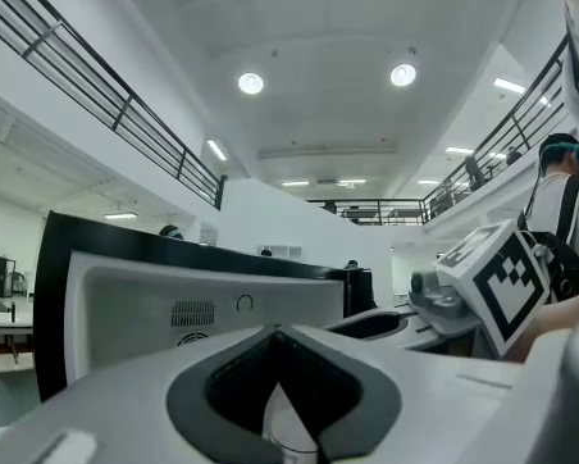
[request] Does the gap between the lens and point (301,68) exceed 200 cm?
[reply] Yes.
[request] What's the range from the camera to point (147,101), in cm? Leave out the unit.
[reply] 245.1
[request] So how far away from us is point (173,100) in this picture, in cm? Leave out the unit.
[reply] 311.9
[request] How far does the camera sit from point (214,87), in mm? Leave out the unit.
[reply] 4029
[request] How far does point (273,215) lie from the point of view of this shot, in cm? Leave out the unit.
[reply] 452.5
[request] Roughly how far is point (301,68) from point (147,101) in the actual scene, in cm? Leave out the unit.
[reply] 349.6
